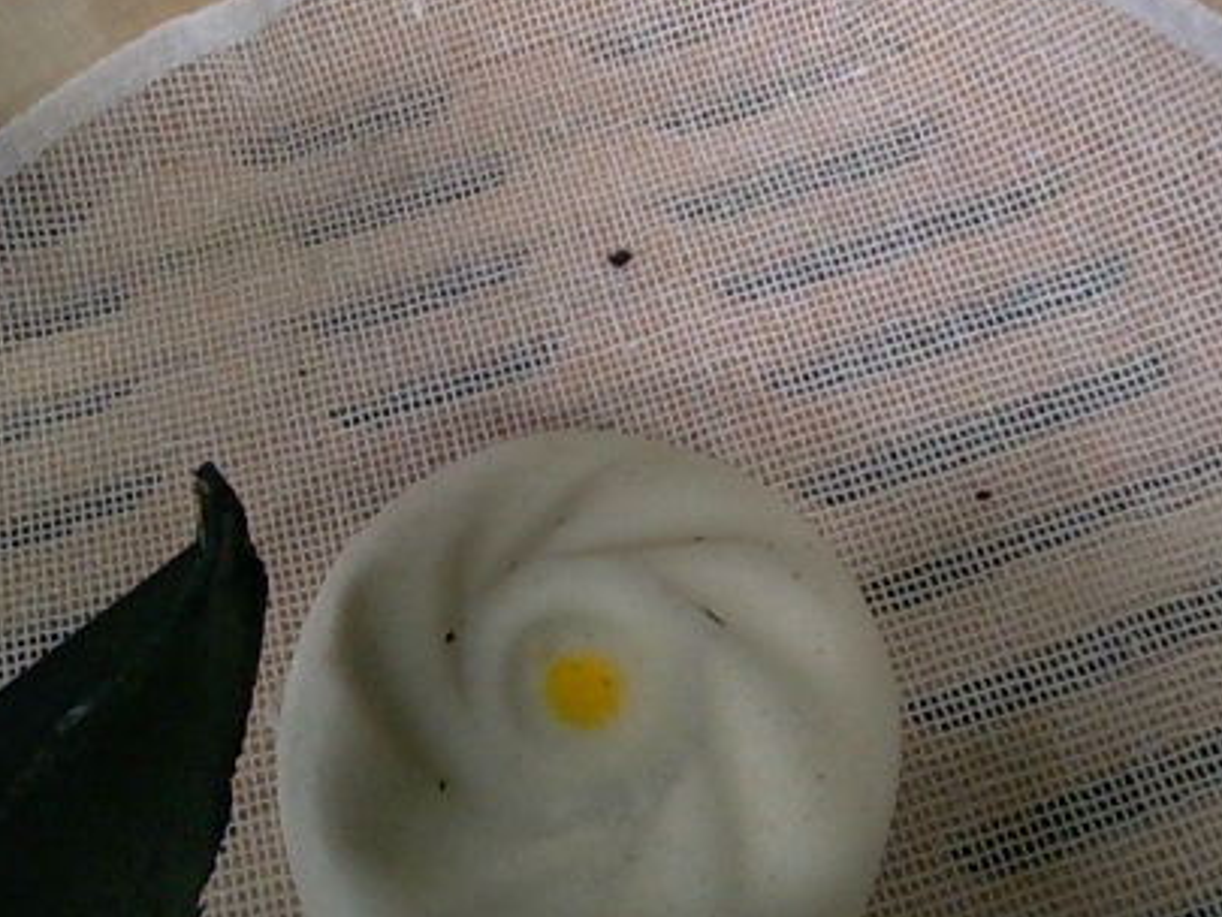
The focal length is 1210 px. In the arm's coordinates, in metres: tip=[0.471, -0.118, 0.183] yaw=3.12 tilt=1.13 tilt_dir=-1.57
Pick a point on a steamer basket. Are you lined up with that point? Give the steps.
Steamer basket: at (840, 248)
Spot straight below the gripper: (745, 573)
Offset right in the picture ≈ 0.015 m
Offset up in the picture ≈ 0.054 m
Picture right, in the arm's axes = (cos(yaw), sin(yaw)) = (cos(3.12), sin(3.12)) = (-1.000, 0.022)
Picture up, in the arm's axes = (-sin(yaw), cos(yaw)) = (-0.022, -1.000)
Move = offset right × picture right + offset up × picture up = 0.015 × (-1.000, 0.022) + 0.054 × (-0.022, -1.000) = (-0.016, -0.054) m
New position = tip + move = (0.471, -0.118) + (-0.016, -0.054) = (0.455, -0.172) m
Length of the move = √((-0.016)² + (-0.054)²) = 0.056 m
Lined up (within 0.02 m)? 0.056 ≥ 0.02, so no
